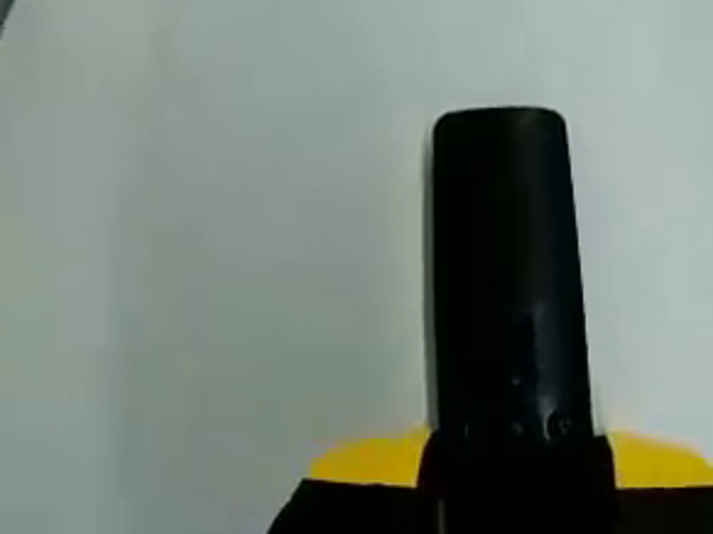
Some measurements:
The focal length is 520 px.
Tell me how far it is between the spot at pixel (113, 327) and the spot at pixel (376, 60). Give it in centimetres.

13.1 cm.

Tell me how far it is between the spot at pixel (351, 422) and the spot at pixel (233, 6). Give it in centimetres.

16.0 cm.

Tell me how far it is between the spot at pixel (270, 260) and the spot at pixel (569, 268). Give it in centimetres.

8.8 cm.

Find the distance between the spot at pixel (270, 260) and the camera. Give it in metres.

0.159 m.

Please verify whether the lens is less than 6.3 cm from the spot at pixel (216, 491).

No.

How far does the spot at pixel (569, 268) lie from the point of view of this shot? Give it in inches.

4.7 in.

